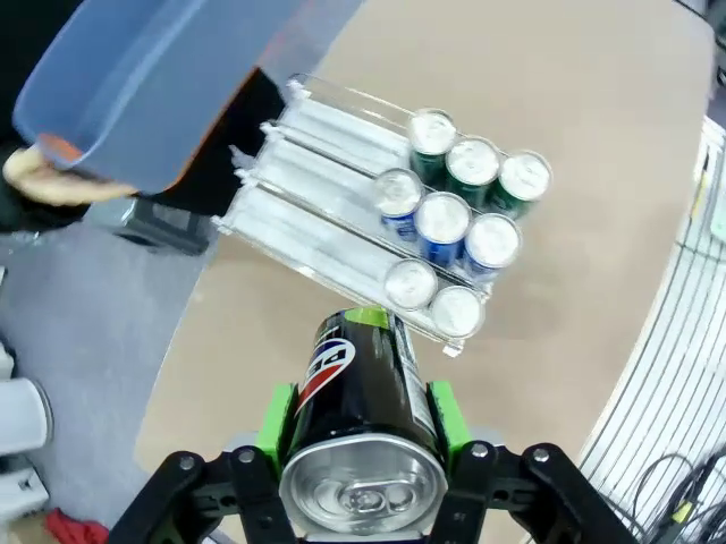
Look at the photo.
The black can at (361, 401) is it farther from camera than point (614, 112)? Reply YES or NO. NO
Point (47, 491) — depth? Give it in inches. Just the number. 66.1
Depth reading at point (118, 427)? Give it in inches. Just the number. 62.2
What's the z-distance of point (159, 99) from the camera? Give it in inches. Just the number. 9.1
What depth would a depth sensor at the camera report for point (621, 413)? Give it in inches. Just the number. 22.3
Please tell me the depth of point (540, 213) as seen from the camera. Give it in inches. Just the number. 19.6
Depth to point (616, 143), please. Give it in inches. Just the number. 19.1
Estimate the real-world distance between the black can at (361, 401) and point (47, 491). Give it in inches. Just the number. 111.0
